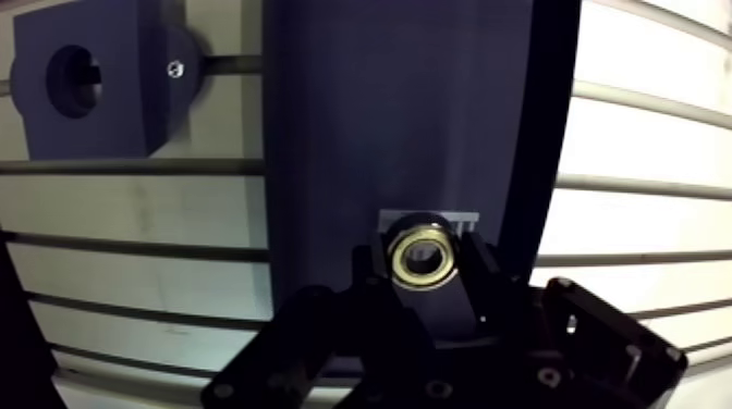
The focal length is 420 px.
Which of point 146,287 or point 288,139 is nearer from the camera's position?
point 288,139

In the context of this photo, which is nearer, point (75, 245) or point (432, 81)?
point (432, 81)

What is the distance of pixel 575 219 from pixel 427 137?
10.3cm

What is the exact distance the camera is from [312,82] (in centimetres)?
17.5

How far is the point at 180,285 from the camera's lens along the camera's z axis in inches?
9.01

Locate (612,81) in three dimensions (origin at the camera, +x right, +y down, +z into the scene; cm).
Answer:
(13.5, -6.6, 17.7)

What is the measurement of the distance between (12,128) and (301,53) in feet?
0.592

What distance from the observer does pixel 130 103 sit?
6.21 inches

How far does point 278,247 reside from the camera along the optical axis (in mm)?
199

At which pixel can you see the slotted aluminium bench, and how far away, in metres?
[643,163], 0.196 metres

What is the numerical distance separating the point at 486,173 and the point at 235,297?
0.153 meters

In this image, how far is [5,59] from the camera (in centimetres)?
16.6

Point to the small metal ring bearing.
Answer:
(422, 258)

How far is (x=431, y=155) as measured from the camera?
189mm

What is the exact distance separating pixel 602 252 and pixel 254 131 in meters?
0.212

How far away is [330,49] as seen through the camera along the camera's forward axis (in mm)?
169

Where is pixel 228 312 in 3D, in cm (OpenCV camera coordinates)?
(-7.2, 6.2, 23.6)

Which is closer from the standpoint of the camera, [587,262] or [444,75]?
[444,75]

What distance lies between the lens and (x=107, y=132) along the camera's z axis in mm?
163
